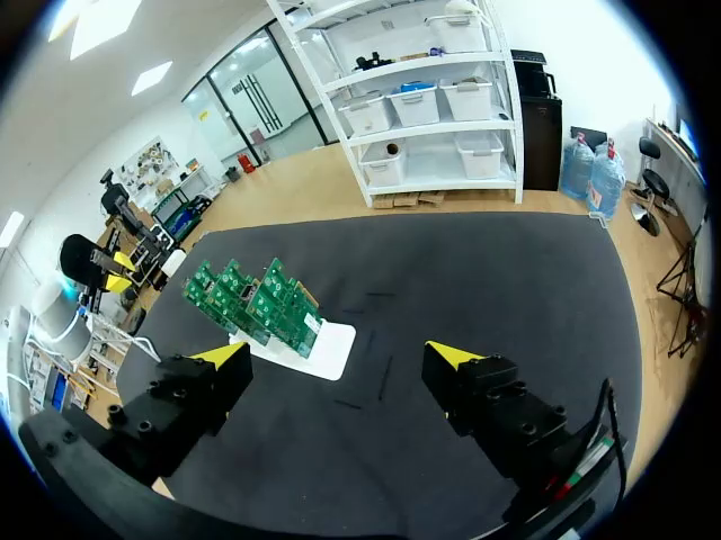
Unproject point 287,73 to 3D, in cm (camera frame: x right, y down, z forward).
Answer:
(-83.6, -276.7, 260.1)

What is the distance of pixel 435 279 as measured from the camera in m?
0.32

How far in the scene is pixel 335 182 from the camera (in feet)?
7.58

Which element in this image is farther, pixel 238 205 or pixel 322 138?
pixel 322 138

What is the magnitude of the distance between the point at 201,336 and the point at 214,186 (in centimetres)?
449.2

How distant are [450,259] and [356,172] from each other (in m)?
1.44

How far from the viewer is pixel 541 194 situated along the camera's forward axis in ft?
3.98

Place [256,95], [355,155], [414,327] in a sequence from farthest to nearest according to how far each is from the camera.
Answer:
[256,95] > [355,155] > [414,327]

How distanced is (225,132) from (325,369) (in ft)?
16.01

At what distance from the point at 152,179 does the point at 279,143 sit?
7.920 feet

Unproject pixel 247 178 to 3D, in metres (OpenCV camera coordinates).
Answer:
(-1.765, -1.515, 3.864)

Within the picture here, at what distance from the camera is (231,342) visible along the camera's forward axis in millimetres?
375

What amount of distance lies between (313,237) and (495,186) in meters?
1.38

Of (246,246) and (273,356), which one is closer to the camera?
(273,356)

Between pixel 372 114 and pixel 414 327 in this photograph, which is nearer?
pixel 414 327

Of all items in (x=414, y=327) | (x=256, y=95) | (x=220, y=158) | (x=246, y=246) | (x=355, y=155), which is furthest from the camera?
(x=220, y=158)

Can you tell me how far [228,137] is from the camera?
12.455 ft

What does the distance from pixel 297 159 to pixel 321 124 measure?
2.185 ft

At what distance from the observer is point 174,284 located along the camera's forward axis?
642mm

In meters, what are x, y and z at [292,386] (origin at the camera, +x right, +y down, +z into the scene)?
(-0.071, 0.168, 0.283)

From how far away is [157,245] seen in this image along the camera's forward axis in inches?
76.22

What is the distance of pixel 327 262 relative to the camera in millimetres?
427

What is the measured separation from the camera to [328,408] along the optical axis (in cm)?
24.6
